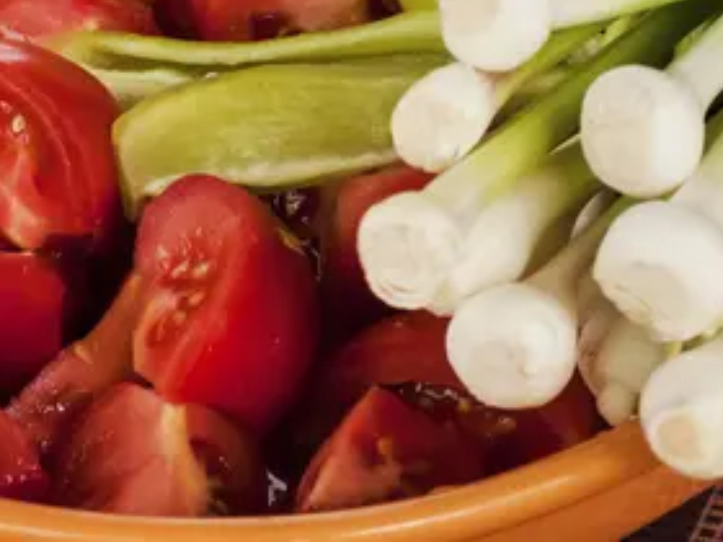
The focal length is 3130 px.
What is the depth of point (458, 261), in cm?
58.4
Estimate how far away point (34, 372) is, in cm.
65.8
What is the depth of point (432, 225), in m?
0.579
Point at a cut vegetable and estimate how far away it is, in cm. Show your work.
Pixel: (264, 127)
Endpoints: (117, 156), (432, 65)
Apparent size = sqrt((432 - 117)^2 + (156 - 65)^2) = 328 px
Real size: about 7.0 cm
Distance = focal length * real size / apparent size = 3130 * 7.0 / 328 = 66.8 cm
